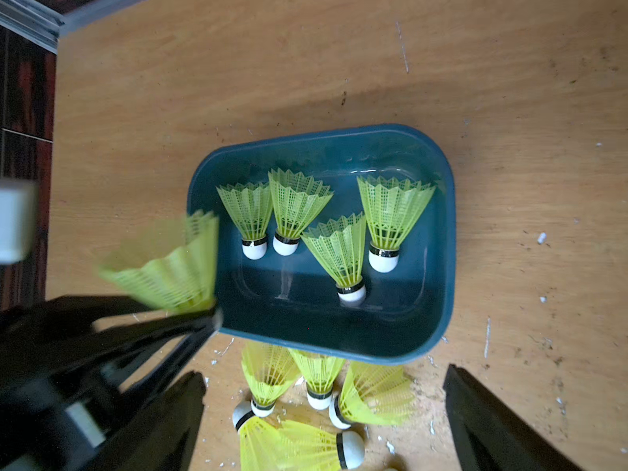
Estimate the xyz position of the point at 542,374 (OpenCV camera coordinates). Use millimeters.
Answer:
(178, 101, 205)

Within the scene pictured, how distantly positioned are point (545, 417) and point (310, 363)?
7.33 inches

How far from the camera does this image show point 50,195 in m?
0.492

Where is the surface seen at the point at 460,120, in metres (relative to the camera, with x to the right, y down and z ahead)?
(0.128, -0.093, 0.230)

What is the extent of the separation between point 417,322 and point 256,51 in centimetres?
32.8

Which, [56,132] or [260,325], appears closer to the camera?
[260,325]

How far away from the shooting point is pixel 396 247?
0.749 feet

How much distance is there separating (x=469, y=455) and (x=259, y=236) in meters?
0.240

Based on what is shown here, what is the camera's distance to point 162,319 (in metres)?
0.148

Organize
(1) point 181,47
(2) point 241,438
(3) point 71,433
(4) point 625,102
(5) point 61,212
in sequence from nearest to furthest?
1. (3) point 71,433
2. (4) point 625,102
3. (2) point 241,438
4. (1) point 181,47
5. (5) point 61,212

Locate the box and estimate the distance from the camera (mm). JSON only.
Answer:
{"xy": [290, 290], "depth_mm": 289}

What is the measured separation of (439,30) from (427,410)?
319 mm

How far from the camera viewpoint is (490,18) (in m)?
0.223

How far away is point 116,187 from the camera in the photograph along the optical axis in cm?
41.5

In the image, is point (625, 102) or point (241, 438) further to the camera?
point (241, 438)

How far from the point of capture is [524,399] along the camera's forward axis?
20.9cm

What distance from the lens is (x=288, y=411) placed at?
295 mm

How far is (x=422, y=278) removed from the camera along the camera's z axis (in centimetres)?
23.6
